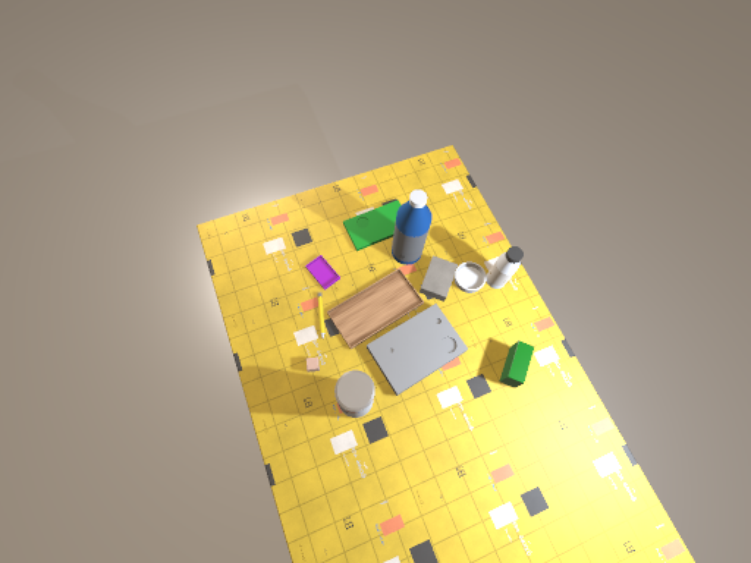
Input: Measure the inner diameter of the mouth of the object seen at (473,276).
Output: 5.9cm
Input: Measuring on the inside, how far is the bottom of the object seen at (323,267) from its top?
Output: 0.8cm
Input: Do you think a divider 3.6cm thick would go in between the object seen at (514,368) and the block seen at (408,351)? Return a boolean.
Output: true
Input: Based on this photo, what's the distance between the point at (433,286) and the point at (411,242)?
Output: 10.9cm
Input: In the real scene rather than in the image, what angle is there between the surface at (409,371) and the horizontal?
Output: 0 deg
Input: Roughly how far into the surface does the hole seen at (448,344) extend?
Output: 0.4cm
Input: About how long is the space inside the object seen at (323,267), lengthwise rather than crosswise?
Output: 6.3cm
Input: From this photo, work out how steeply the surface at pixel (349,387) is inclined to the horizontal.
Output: 0 deg
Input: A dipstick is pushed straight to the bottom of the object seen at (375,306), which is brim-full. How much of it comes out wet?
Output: 0.9cm
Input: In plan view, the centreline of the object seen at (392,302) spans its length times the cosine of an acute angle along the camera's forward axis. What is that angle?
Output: 52 deg
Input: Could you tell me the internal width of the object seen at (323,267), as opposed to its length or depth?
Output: 3.8cm
